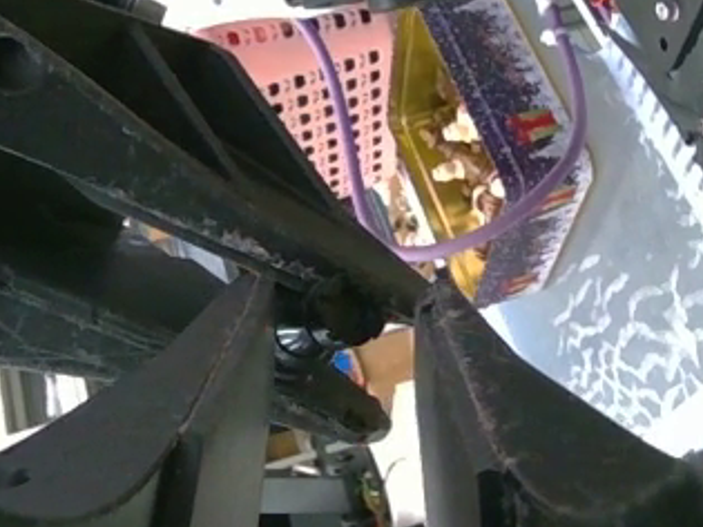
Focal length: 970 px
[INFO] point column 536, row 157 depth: 534 mm
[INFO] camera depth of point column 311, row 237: 155 mm
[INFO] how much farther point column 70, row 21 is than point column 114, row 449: 92 mm
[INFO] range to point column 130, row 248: 179 mm
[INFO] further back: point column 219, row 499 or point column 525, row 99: point column 525, row 99
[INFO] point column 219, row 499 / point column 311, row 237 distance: 75 mm
